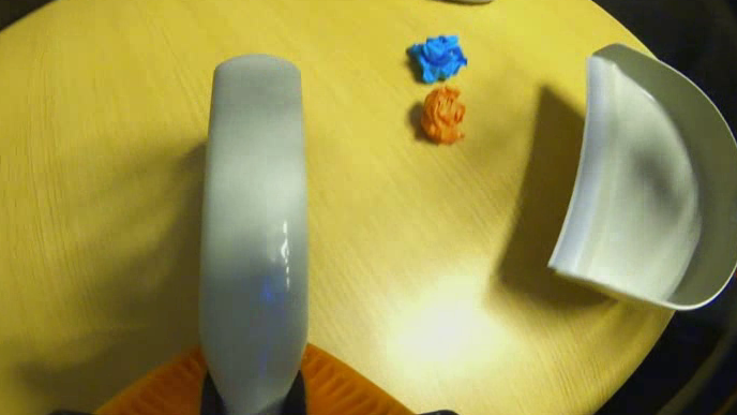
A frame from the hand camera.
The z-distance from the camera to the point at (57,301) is 132 mm.
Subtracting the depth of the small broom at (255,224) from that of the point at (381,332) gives 69 mm.
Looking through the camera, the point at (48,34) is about 187 mm away.
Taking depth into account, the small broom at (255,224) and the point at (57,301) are 155 mm apart.
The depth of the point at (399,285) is 185 mm.
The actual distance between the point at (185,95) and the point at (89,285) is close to 156 mm.
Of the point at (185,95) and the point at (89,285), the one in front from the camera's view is the point at (89,285).
